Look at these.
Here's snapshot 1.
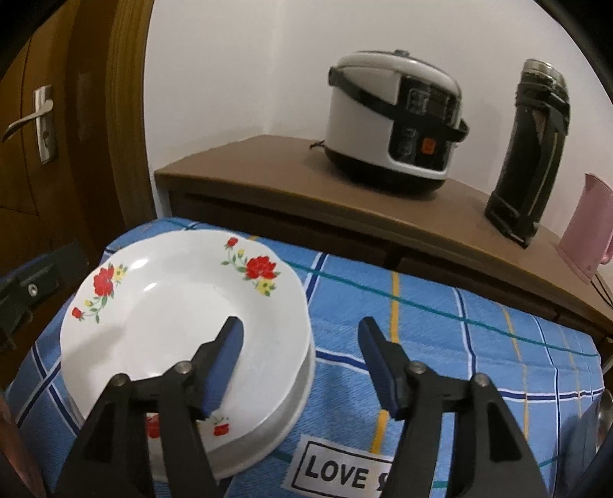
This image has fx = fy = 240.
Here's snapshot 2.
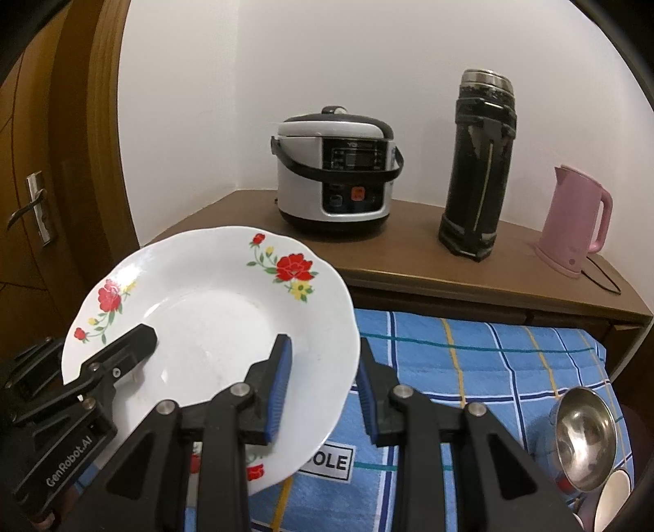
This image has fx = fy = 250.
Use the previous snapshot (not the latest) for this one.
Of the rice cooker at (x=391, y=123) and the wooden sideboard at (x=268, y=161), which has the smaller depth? the rice cooker
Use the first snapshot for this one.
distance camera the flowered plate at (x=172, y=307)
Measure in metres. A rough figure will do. ~0.16 metres
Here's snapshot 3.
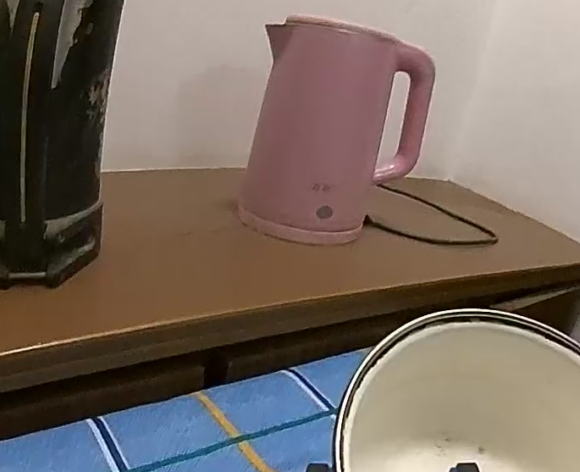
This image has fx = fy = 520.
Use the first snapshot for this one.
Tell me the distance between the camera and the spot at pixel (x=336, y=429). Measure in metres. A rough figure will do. ~0.11 metres
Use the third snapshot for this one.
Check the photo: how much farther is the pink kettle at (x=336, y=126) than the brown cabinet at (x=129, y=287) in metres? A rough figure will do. ~0.12 metres
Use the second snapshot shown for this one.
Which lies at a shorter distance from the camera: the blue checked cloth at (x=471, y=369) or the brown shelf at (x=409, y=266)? the blue checked cloth
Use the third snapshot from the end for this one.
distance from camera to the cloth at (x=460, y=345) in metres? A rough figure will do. ~0.16 metres
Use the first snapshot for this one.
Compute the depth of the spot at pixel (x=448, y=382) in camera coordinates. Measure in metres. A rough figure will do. ~0.07 metres
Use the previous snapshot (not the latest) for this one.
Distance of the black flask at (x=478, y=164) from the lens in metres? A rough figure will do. ~0.29 metres
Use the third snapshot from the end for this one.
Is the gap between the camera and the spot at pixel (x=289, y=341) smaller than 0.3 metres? yes
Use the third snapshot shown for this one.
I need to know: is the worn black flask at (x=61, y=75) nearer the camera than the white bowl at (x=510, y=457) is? no
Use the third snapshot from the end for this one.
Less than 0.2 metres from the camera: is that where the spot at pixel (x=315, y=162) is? no
